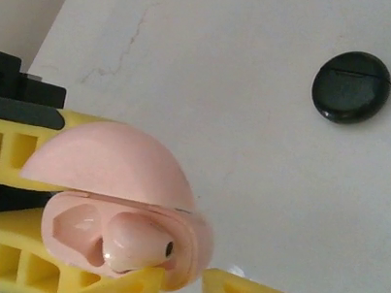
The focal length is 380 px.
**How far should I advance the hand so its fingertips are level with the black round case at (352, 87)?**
17.1 centimeters more.

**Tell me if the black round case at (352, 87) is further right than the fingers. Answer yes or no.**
yes

